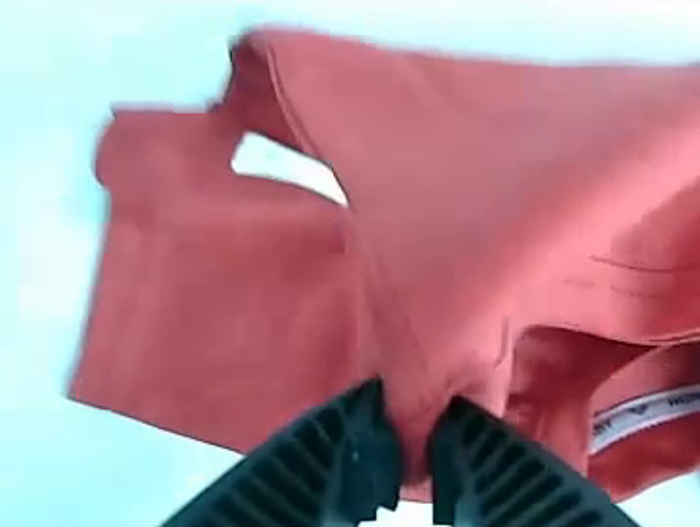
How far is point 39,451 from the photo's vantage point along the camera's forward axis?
12.16 inches

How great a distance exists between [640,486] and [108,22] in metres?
0.22

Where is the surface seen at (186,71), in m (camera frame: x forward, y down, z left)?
(0.294, -0.062, 0.052)

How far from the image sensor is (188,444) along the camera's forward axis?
11.78 inches

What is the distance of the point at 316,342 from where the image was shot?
28.8cm

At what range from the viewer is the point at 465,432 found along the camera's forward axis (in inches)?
4.80

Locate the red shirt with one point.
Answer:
(611,225)

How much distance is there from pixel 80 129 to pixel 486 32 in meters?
0.14

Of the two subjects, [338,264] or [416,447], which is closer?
[416,447]

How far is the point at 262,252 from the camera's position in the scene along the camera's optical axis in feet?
0.96

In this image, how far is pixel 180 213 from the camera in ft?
0.97

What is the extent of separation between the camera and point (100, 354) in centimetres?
30.3

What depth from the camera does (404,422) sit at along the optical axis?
13.1 centimetres

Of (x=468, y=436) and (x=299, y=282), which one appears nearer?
(x=468, y=436)

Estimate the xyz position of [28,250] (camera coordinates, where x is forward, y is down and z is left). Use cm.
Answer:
(30.7, -0.4, 10.5)

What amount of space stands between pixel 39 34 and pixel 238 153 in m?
0.07

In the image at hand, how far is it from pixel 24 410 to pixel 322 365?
4.04 inches
